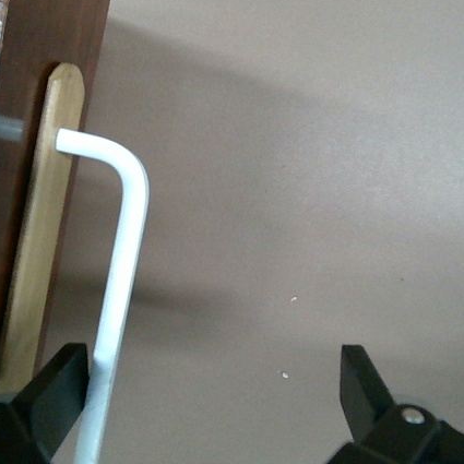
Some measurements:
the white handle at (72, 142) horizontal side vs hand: Left
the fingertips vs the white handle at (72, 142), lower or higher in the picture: Lower
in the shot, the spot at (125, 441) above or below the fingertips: Below
